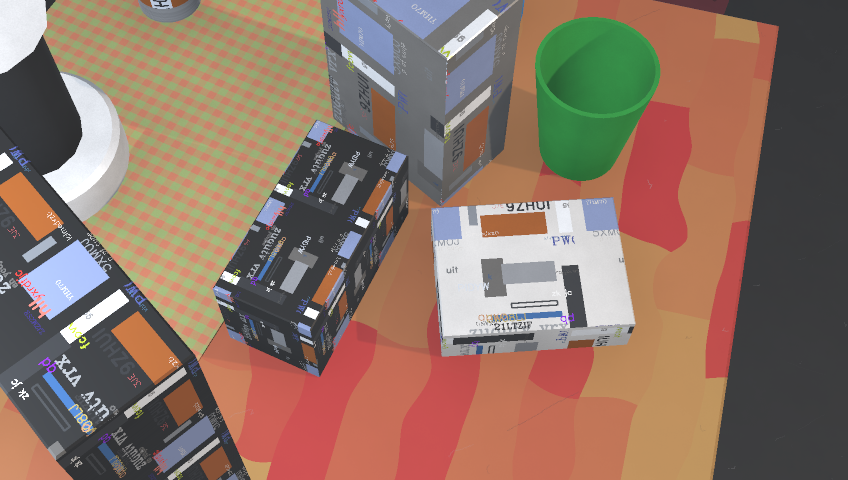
1. depth of the box @ (530, 277)
(in centimetres)
67.9
2. depth of the spot at (766, 279)
(in centimetres)
148.7
3. depth of the cup @ (591, 83)
(in centimetres)
74.4
4. depth of the spot at (372, 21)
(in centimetres)
63.1
5. depth of the spot at (176, 82)
(in centimetres)
78.3
6. depth of the spot at (767, 33)
(in centimetres)
81.0
